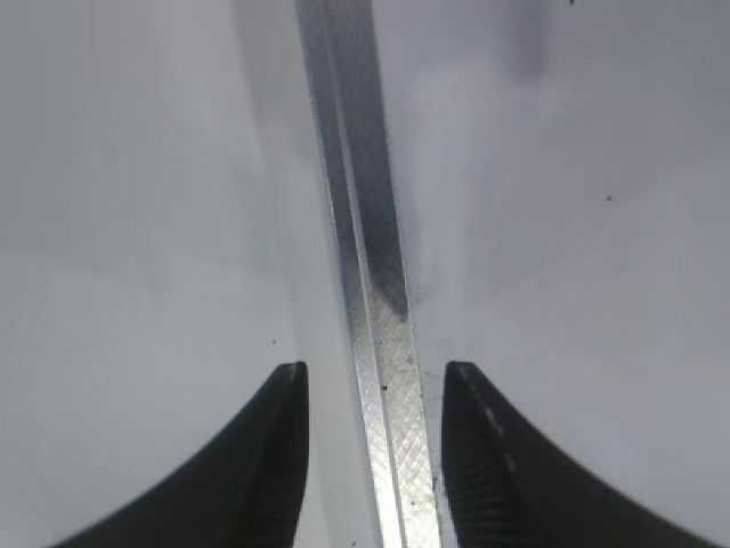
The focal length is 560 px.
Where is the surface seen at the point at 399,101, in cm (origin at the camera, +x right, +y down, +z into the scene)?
(0.9, -3.9, 14.0)

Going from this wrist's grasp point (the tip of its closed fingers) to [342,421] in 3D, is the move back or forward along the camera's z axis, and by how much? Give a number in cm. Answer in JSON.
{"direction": "forward", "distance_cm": 4.2}

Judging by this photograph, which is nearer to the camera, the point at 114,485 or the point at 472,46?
the point at 472,46

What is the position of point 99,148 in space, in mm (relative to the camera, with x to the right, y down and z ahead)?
(-67, -27, 142)

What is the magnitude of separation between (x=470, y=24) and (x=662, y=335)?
0.327 ft

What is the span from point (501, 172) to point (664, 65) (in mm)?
48

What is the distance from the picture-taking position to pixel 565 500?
0.07 metres

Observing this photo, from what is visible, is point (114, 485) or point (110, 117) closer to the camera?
point (110, 117)

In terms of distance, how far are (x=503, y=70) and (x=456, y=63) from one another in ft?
0.04

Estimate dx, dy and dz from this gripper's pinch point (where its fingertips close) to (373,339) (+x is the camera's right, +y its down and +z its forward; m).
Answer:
(0.000, -0.008, 0.035)

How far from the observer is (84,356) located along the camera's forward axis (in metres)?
0.15

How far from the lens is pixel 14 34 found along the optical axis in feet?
0.44

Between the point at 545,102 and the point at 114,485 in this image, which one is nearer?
the point at 545,102

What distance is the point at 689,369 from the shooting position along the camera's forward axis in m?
0.16

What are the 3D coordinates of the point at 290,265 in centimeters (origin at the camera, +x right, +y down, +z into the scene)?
(-2.0, 0.3, 15.1)

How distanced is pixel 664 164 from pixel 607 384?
0.06 meters

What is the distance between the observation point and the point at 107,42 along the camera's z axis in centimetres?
13.6

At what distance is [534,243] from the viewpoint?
0.15 m

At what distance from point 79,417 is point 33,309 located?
0.03 m

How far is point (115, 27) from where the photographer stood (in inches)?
5.33

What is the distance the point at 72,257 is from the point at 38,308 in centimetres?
1.7

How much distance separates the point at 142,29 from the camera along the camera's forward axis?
0.446 feet

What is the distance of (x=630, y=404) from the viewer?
16.3 cm

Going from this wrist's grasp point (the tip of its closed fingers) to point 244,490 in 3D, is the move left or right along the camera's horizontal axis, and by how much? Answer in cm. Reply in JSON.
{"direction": "left", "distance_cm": 1.8}

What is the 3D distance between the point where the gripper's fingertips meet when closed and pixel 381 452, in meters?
0.05
